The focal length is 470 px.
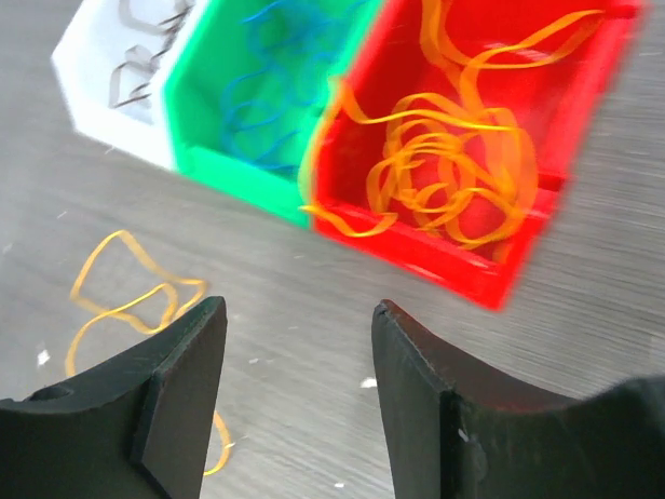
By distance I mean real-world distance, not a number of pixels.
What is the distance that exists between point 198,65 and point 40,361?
10.79 inches

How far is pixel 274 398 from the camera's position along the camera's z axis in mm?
305

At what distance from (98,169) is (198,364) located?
1.194 ft

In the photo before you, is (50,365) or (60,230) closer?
(50,365)

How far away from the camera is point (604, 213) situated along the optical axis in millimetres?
274

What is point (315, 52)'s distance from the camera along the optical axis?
359 millimetres

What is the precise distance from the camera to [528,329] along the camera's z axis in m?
0.270

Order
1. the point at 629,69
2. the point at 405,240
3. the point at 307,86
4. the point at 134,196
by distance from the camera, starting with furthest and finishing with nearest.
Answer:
1. the point at 134,196
2. the point at 307,86
3. the point at 629,69
4. the point at 405,240

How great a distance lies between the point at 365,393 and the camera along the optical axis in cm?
28.8

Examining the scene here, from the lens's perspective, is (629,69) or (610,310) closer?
(610,310)

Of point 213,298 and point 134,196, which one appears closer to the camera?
point 213,298

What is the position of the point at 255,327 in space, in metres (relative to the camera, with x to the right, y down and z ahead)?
(-0.054, 0.054, 0.322)

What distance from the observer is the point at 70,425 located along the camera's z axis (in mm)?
49

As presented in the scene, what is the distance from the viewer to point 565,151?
0.212m

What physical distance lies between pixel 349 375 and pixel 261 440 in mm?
73

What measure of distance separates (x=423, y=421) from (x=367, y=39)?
22.7 centimetres

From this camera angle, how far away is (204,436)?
114 mm

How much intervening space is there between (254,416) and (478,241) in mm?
182

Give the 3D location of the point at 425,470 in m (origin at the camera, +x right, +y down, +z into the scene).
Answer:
(0.017, 0.039, 0.084)

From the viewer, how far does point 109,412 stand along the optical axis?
60mm

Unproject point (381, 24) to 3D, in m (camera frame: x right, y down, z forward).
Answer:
(0.027, -0.124, 0.258)

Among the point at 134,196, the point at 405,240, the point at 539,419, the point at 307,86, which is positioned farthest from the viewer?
the point at 134,196

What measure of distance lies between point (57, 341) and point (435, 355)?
377 mm
